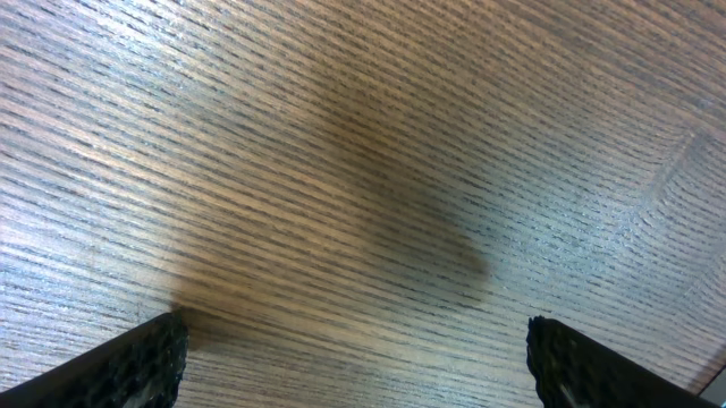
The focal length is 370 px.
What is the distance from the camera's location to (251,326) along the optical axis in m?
0.10

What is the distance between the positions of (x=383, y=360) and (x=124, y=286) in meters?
0.07

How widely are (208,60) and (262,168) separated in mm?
26

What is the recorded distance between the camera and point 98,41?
7.6 cm

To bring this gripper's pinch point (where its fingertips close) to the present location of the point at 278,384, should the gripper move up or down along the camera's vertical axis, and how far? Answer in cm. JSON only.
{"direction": "down", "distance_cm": 2.0}

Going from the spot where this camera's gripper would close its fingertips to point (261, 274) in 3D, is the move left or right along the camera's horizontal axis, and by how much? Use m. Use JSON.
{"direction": "left", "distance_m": 0.026}

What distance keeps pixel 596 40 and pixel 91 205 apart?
129mm

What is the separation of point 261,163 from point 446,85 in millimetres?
48

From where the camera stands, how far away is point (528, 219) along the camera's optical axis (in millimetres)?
104

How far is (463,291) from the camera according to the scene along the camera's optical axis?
0.357 ft

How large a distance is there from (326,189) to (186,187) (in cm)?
3.3

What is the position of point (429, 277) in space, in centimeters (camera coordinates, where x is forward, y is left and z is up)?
(10.5, -1.9, -2.1)

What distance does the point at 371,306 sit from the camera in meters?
0.11

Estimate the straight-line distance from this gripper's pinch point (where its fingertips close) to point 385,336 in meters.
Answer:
0.02

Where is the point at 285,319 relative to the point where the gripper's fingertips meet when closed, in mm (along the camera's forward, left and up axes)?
(8, 21, 2)

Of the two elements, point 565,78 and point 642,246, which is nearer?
point 565,78

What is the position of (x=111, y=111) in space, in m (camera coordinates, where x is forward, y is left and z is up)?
(0.080, 0.056, 0.021)

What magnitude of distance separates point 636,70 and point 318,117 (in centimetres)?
8.4

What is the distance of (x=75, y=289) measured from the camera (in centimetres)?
9.2

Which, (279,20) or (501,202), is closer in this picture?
(279,20)

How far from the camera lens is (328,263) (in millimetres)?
99

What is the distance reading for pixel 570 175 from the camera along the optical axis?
10.1 cm

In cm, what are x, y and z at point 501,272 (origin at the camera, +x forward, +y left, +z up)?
(10.8, -4.1, -2.0)

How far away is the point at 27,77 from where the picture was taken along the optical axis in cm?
7.6
